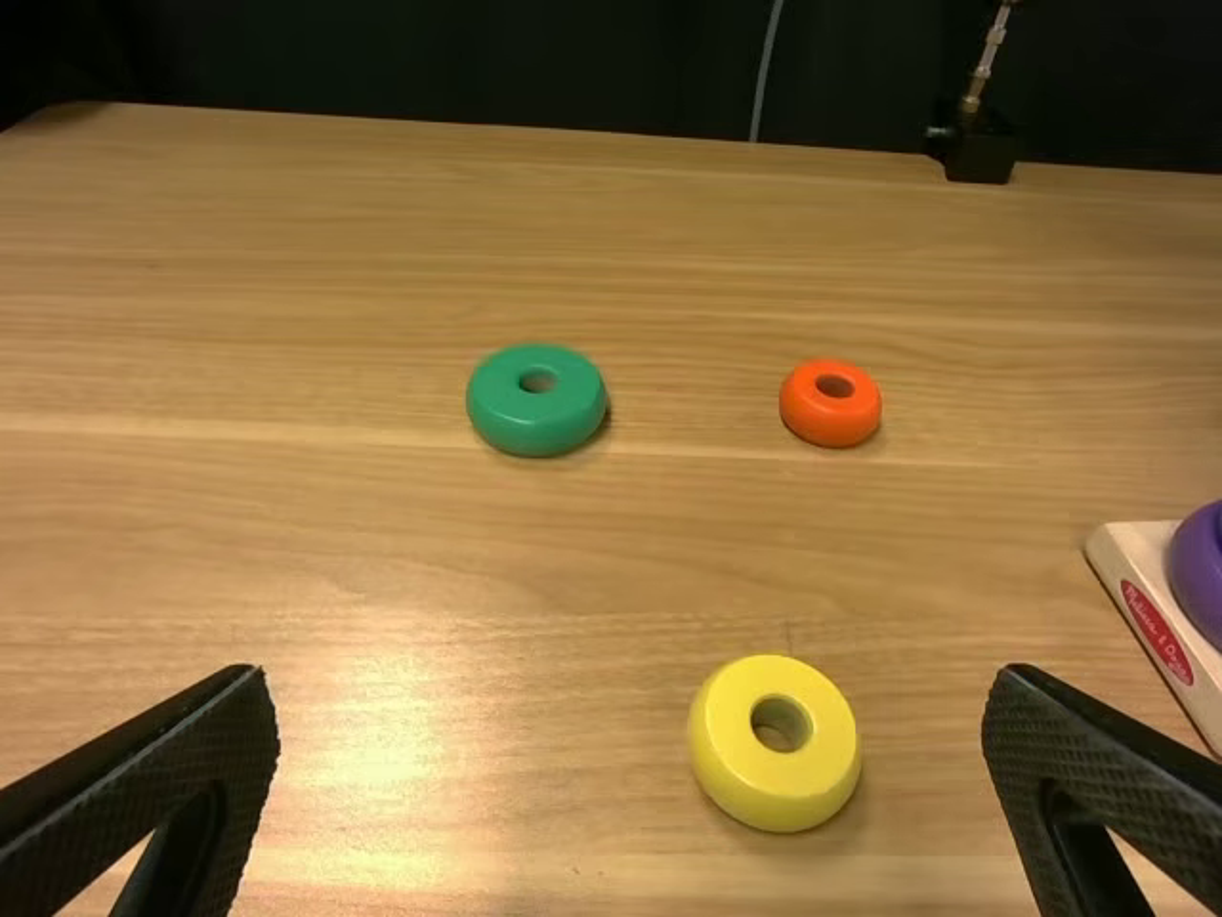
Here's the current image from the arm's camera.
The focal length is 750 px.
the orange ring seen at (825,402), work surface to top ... 2.0cm
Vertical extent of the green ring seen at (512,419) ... 2.1cm
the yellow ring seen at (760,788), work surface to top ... 2.1cm
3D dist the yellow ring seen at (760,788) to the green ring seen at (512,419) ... 16.2cm
